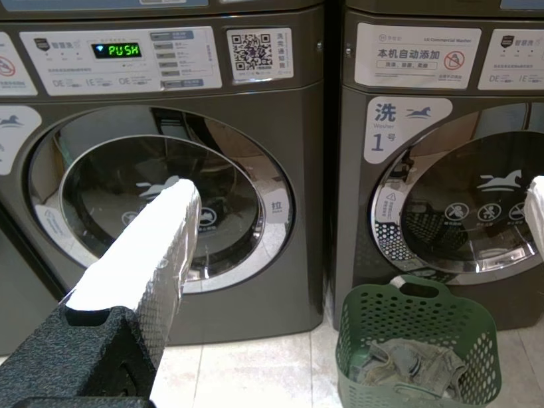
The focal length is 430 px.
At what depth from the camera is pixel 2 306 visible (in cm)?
120.5

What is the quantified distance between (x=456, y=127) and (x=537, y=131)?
6.51 inches

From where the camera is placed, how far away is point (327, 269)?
4.170ft

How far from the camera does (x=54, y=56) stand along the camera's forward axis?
70.1 cm

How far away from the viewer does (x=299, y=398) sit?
121.5 cm

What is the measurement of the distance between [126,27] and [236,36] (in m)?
0.158

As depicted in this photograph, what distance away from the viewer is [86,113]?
0.780 meters

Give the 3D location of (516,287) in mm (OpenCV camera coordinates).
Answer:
(654, 225, 1093)

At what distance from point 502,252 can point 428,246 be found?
20.0cm

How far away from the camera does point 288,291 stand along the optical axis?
1.181 meters

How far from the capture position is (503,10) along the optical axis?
0.602 metres

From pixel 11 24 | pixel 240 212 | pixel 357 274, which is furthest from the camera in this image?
pixel 357 274

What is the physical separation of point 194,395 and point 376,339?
0.541 m

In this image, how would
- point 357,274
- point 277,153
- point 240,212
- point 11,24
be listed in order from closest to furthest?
point 11,24 → point 277,153 → point 240,212 → point 357,274

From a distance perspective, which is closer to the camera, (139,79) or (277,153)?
(139,79)

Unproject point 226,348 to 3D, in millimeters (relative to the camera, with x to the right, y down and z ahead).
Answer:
(-139, 439, 1344)

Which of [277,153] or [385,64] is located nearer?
[385,64]

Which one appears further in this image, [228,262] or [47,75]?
[228,262]

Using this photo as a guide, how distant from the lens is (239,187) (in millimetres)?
920

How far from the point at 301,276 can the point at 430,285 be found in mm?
332

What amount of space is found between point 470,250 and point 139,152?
77.1cm

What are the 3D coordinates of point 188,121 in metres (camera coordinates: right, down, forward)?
(-0.147, -0.146, 0.791)

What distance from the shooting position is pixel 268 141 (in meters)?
0.832
